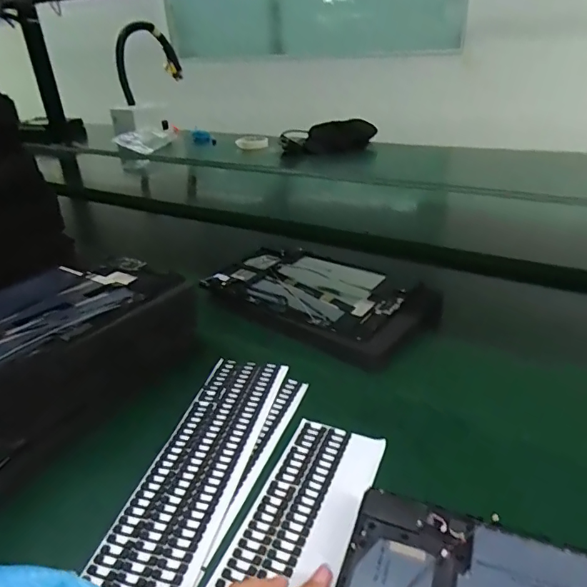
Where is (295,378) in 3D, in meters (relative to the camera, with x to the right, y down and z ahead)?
(0.002, 0.081, 0.447)

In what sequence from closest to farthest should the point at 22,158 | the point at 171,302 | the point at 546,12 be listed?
the point at 171,302 < the point at 22,158 < the point at 546,12

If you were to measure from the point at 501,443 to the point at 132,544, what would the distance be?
288 mm

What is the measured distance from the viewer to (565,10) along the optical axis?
199.3cm

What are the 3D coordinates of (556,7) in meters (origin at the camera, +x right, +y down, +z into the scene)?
(1.130, -1.229, 2.024)

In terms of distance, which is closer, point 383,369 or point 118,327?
point 118,327

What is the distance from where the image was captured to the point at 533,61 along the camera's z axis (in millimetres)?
2128

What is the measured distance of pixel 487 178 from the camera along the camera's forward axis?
1.469 meters

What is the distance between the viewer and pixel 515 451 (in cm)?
37.6

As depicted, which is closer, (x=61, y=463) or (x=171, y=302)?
(x=61, y=463)

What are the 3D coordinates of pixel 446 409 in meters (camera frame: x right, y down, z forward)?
(0.136, 0.103, 0.420)

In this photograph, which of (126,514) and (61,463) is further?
(61,463)

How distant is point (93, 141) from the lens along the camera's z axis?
5.994ft

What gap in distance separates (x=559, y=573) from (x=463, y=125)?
2.592 metres

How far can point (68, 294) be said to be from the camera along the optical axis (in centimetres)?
43.7

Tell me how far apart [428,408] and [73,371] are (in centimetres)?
29.8

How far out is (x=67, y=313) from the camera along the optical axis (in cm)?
40.6

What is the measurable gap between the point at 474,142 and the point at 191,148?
1672 millimetres

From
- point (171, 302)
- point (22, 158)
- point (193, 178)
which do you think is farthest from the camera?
point (193, 178)

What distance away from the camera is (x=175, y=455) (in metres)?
0.372

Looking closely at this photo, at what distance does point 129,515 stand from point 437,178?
55.68 inches

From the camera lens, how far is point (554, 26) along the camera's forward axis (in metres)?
2.023

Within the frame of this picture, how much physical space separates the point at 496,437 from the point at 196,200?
1.693m
